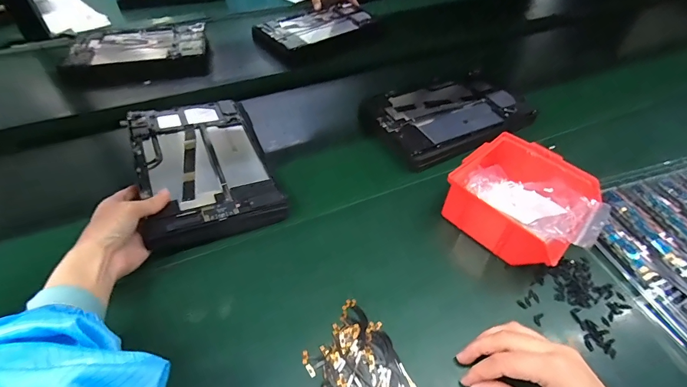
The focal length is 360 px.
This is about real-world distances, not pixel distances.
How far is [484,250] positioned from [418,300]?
0.334 ft

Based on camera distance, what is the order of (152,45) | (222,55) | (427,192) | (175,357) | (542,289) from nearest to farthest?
(175,357), (542,289), (427,192), (152,45), (222,55)

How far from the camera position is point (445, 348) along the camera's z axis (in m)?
0.339

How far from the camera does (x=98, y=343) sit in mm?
239

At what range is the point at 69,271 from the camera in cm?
29.8

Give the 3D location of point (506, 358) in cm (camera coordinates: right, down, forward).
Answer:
(12.9, 13.1, 28.8)

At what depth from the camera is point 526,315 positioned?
0.359 metres

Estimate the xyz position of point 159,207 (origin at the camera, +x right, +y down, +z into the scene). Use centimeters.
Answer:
(-19.5, 1.5, 38.6)

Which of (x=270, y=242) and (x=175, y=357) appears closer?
(x=175, y=357)

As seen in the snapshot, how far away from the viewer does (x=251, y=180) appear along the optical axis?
445mm

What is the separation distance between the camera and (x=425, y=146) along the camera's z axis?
0.503 m

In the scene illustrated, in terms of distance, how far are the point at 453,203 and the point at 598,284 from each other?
0.169 meters

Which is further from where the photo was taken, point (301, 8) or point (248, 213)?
point (301, 8)

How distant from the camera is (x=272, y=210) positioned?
0.420 metres

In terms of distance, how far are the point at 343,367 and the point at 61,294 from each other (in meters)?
0.233

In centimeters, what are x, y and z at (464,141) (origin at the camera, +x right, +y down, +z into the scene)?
(16.8, -7.2, 50.6)

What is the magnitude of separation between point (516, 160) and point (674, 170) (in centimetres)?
22.2

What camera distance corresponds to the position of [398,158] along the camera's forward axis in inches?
19.34

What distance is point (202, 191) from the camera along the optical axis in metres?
0.425

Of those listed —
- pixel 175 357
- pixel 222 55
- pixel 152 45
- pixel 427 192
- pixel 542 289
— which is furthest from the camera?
pixel 222 55

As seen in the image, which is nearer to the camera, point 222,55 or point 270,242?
point 270,242

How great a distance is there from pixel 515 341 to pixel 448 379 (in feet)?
0.224

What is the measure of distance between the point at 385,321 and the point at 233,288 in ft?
0.524
